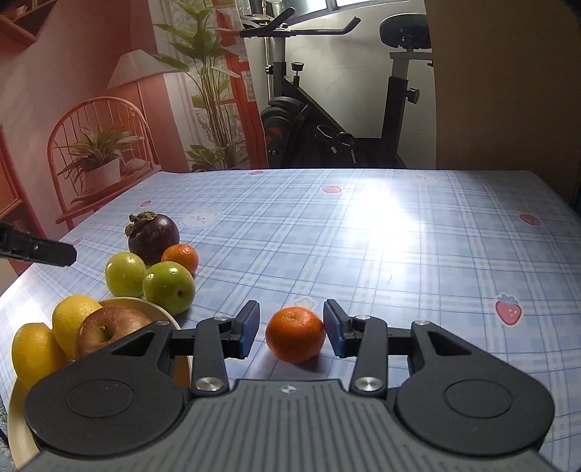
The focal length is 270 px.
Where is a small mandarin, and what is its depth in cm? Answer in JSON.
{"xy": [295, 339], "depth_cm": 12.9}
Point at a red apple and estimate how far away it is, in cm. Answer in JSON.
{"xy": [108, 328], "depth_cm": 12.8}
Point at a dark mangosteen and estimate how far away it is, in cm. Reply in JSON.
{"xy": [153, 234], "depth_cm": 25.7}
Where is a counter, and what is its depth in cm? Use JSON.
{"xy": [399, 254], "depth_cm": 22.9}
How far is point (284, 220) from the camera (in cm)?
31.6
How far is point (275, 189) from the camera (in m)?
0.40
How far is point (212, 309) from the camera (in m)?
0.21
